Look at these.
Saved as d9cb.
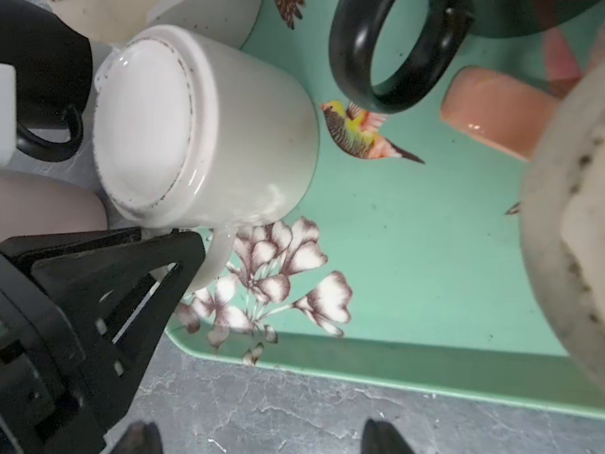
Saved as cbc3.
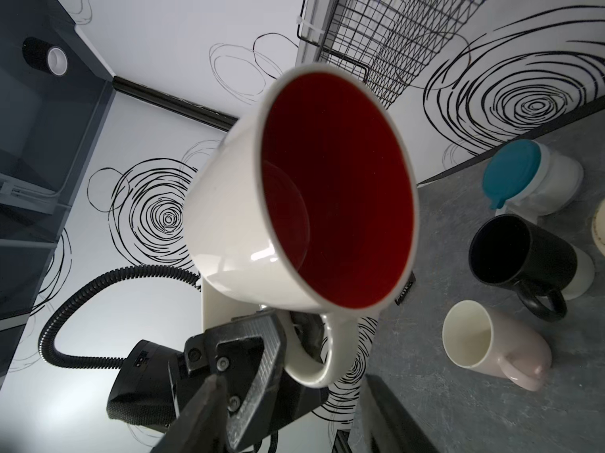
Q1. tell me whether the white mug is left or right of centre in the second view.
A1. right

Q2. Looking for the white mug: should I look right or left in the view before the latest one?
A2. left

